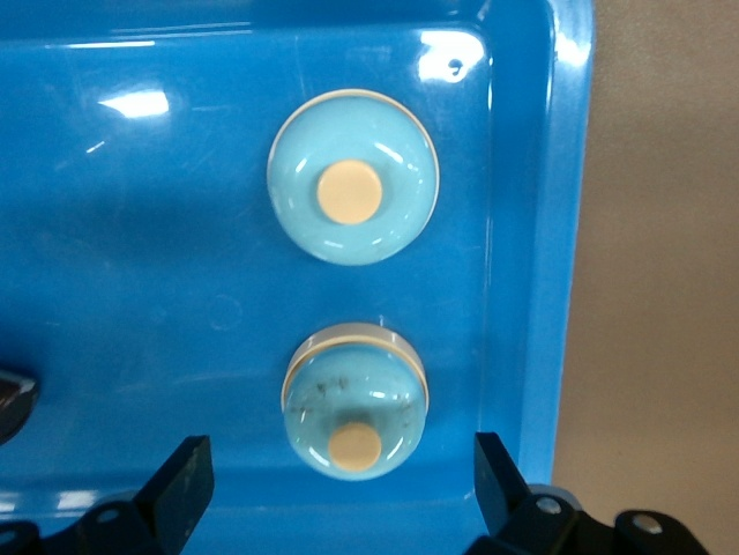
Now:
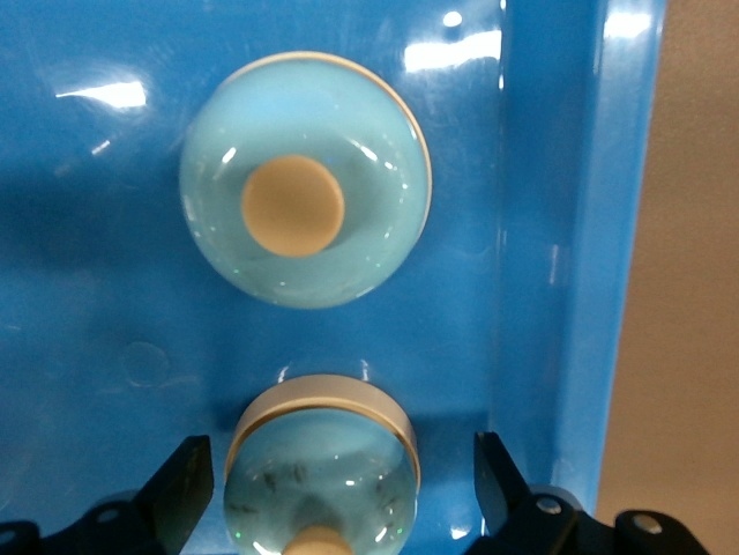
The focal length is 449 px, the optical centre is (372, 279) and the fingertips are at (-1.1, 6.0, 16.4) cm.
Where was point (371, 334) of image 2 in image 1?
[393, 292]
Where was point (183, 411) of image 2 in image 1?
[251, 348]
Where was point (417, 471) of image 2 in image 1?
[425, 396]
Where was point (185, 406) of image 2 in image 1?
[253, 345]
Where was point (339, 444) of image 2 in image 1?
[370, 367]
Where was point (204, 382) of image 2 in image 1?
[269, 326]
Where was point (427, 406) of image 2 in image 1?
[433, 349]
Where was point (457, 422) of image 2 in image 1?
[456, 364]
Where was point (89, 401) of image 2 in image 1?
[181, 341]
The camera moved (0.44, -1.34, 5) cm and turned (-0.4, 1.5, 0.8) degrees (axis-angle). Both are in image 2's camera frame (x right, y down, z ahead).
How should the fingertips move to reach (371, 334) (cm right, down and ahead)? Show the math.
Same point in image 1: (393, 292)
Lens distortion: small
Without the rotation = (393, 292) rotated by (0.4, -1.5, -0.8) degrees = (381, 289)
Parallax in y = 289 − 334 = -45 px
Pixels from centre = 289 − 279 = 10 px
Depth = (focal length × move down − pixels from centre × move ahead) / parallax = (449 × (-1.34) − 10 × 5) / (-45) = (-601.66 − 50) / (-45) = -651.66 / (-45) = 14.5 cm
Right of the camera = (x − centre x) × depth / focal length = (371 − 372) × 14.5 / 449 = 0.0 cm
Down from the camera = (y − centre y) × depth / focal length = (334 − 279) × 14.5 / 449 = 1.8 cm
Offset = (right, down, depth) − fingertips = (0.0, 1.8, 14.5) − (-1.1, 6.0, 16.4) = (1.1, -4.2, -1.9) cm
Between the fingers? no
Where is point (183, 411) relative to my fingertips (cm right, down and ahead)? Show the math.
Same point in image 1: (251, 348)
Lens distortion: small
Without the rotation = (251, 348) rotated by (0.4, -1.5, -0.8) degrees = (239, 347)
Parallax in y = 347 − 411 = -64 px
Pixels from centre = 347 − 279 = 68 px
Depth = (focal length × move down − pixels from centre × move ahead) / parallax = (449 × (-1.34) − 68 × 5) / (-64) = (-601.66 − 340) / (-64) = -941.66 / (-64) = 14.7 cm
Right of the camera = (x − centre x) × depth / focal length = (183 − 372) × 14.7 / 449 = -6.2 cm
Down from the camera = (y − centre y) × depth / focal length = (411 − 279) × 14.7 / 449 = 4.3 cm
Offset = (right, down, depth) − fingertips = (-6.2, 4.3, 14.7) − (-1.1, 6.0, 16.4) = (-5.1, -1.7, -1.7) cm
Between the fingers? no
